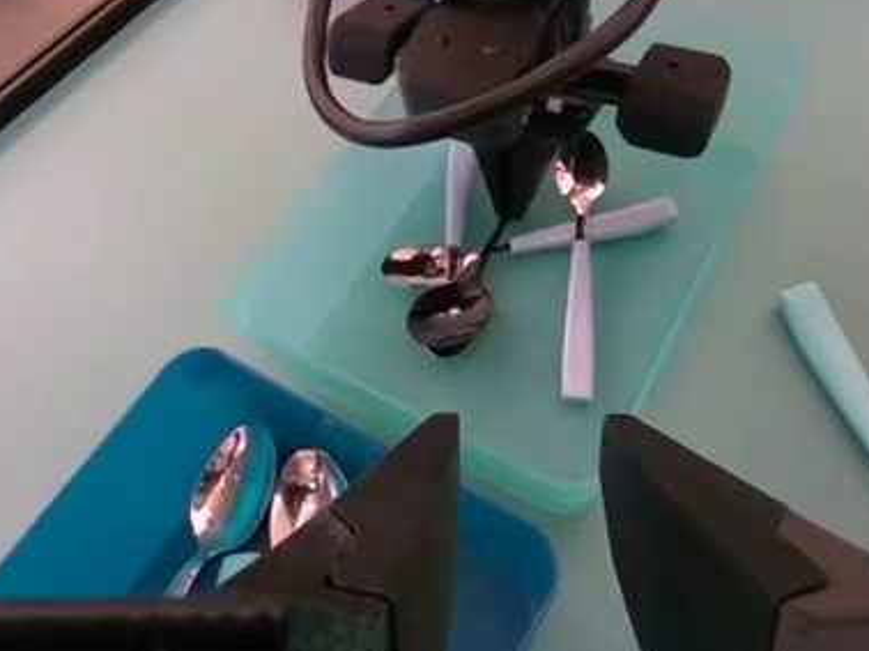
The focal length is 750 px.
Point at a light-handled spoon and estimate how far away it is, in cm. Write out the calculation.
Location: (235, 479)
Endpoints: (191, 505), (258, 522)
Apparent size = √((258 − 191)² + (522 − 505)²) = 69 px
Physical size ≈ 3.1 cm
Depth = focal length × physical size / apparent size = 750 × 3.1 / 69 = 33.7 cm
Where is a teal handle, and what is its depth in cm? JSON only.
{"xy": [821, 343], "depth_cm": 33.9}
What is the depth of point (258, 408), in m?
0.329
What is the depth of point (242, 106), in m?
0.493
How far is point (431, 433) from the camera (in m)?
0.097
